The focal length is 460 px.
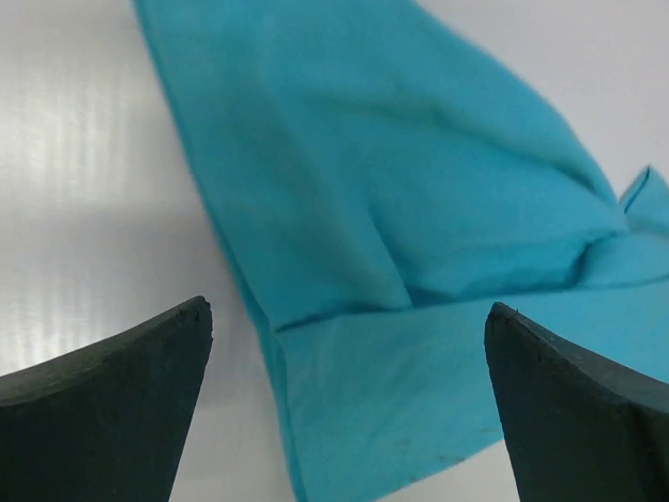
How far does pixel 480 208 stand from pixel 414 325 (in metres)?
0.07

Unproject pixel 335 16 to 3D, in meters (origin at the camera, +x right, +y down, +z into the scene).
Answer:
(0.001, -0.095, 0.187)

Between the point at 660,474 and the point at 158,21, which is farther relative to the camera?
the point at 158,21

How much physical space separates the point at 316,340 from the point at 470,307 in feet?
0.27

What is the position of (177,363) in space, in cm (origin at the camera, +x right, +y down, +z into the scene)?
(-4.1, 2.9, 12.3)

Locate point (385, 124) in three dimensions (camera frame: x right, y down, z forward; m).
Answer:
(0.023, -0.055, 0.202)

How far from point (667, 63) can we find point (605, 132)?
0.06 meters

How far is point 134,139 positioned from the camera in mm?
174

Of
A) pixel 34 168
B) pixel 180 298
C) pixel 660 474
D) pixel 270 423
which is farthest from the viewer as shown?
pixel 270 423

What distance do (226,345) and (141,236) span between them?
0.06 m

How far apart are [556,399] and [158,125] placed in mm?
159

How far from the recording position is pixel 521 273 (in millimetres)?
240

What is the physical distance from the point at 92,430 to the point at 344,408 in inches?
5.95

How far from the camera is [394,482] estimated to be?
241mm

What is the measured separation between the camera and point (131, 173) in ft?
0.58

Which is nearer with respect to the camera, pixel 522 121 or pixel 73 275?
pixel 73 275

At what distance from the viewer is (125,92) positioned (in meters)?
0.17

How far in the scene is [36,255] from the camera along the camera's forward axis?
0.564 ft

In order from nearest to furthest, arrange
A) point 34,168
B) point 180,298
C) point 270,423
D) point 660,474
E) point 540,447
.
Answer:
1. point 660,474
2. point 540,447
3. point 34,168
4. point 180,298
5. point 270,423

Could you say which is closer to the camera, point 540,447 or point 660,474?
point 660,474

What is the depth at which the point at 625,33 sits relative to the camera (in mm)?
233

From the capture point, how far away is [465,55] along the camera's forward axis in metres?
0.21

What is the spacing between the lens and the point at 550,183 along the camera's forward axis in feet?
0.77
